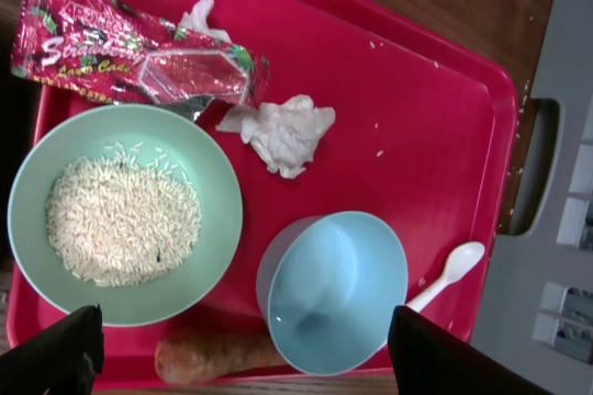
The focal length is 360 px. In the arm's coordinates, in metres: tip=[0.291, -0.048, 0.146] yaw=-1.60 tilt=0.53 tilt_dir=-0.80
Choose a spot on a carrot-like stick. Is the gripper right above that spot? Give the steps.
Carrot-like stick: at (200, 356)
Where the gripper would land: (163, 233)
Offset right in the image ~ 0.019 m
Offset up in the image ~ -0.076 m
Image right, in the arm's axes = (cos(yaw), sin(yaw)) = (cos(-1.60), sin(-1.60)) = (-0.029, -1.000)
Image up, in the arm's axes = (-sin(yaw), cos(yaw)) = (1.000, -0.029)
Move = offset right * image right + offset up * image up = 0.019 * (-0.029, -1.000) + (-0.076) * (1.000, -0.029) = (-0.077, -0.017) m
Target = tip + move = (0.291, -0.048) + (-0.077, -0.017) = (0.214, -0.065) m
Distance to move = sqrt((-0.077)**2 + (-0.017)**2) = 0.079 m
Lined up (within 0.02 m)? 0.079 >= 0.02, so no
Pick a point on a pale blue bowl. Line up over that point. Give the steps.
Pale blue bowl: at (332, 273)
Where the gripper would land: (163, 233)
Offset right in the image ~ 0.140 m
Offset up in the image ~ -0.046 m
Image right, in the arm's axes = (cos(yaw), sin(yaw)) = (cos(-1.60), sin(-1.60)) = (-0.029, -1.000)
Image up, in the arm's axes = (-sin(yaw), cos(yaw)) = (1.000, -0.029)
Move = offset right * image right + offset up * image up = 0.140 * (-0.029, -1.000) + (-0.046) * (1.000, -0.029) = (-0.050, -0.139) m
Target = tip + move = (0.291, -0.048) + (-0.050, -0.139) = (0.241, -0.187) m
Distance to move = sqrt((-0.050)**2 + (-0.139)**2) = 0.148 m
Lined up before the move (within 0.02 m)? 0.148 >= 0.02, so no
